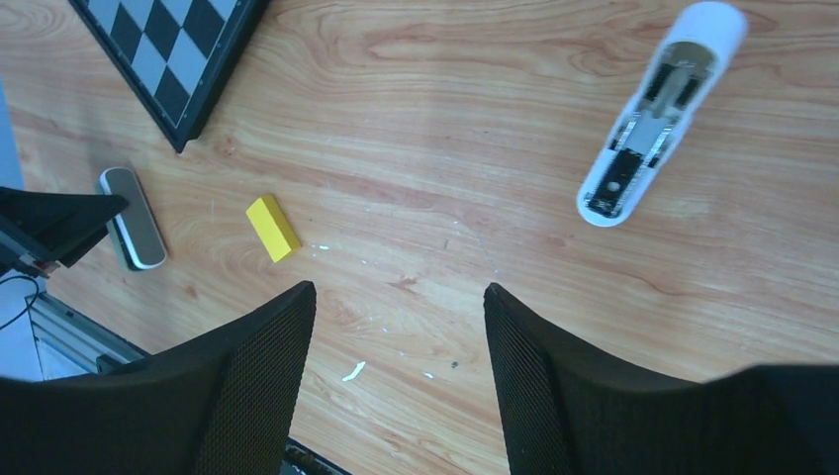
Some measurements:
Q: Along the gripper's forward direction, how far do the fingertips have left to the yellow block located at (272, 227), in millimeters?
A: 142mm.
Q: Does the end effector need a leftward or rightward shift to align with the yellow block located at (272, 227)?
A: Left.
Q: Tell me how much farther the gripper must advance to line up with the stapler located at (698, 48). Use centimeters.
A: 5.6cm.
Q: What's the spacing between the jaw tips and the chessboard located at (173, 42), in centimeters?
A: 30.8cm.
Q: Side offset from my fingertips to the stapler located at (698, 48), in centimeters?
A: Right by 9.9cm.
